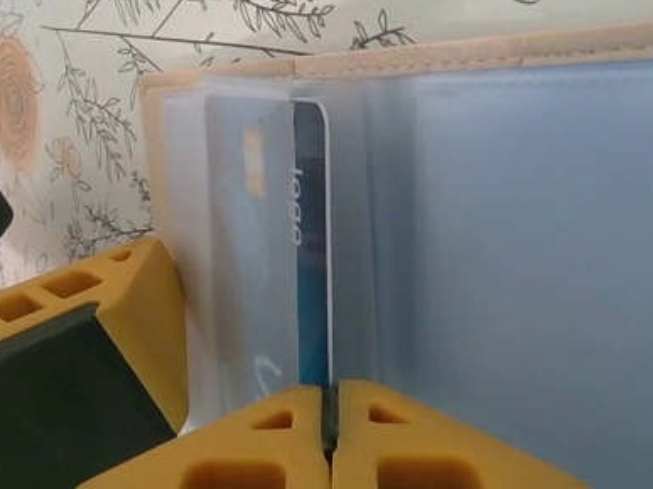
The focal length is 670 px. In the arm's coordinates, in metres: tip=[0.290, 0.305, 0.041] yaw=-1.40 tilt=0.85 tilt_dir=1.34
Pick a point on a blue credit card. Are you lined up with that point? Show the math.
Blue credit card: at (309, 191)
Where the gripper would land if lowered vertically: (428, 371)
Error right in the image ≈ -0.016 m
Error up in the image ≈ 0.029 m
Image right, in the arm's axes = (cos(yaw), sin(yaw)) = (cos(-1.40), sin(-1.40)) = (0.170, -0.985)
Image up, in the arm's axes = (-sin(yaw), cos(yaw)) = (0.985, 0.170)
Move = error right × image right + error up × image up = -0.016 × (0.170, -0.985) + 0.029 × (0.985, 0.170) = (0.026, 0.021) m
New position = tip + move = (0.290, 0.305) + (0.026, 0.021) = (0.316, 0.326) m
Length of the move = √(0.026² + 0.021²) = 0.033 m
Lined up (within 0.02 m)? 0.033 ≥ 0.02, so no
